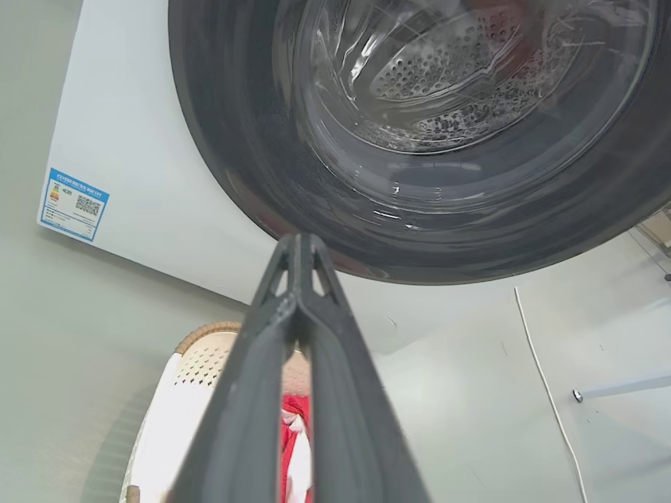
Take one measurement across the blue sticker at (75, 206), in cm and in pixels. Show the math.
Physical size: about 7.4 cm
Endpoints: (45, 195), (101, 216)
Size in the image = sqrt((101 - 45)^2 + (216 - 195)^2) = 60 px
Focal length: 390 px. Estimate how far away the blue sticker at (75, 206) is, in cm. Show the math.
Depth = focal length * physical size / size in the image = 390 * 7.4 / 60 = 48.1 cm
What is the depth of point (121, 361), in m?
0.52
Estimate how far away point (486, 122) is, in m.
0.41
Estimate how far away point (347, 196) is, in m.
0.43
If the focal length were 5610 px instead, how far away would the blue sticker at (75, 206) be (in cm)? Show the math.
Depth = focal length * physical size / size in the image = 5610 * 7.4 / 60 = 691.9 cm
